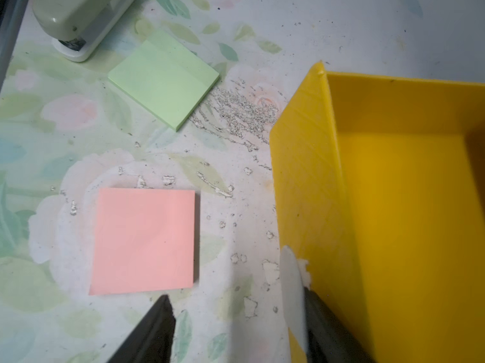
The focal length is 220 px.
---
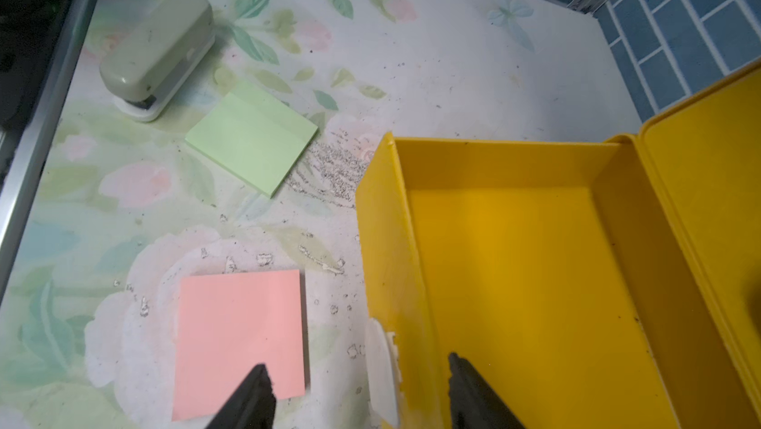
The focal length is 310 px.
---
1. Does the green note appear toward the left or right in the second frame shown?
Left.
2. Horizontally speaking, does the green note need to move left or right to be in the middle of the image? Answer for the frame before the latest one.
Right.
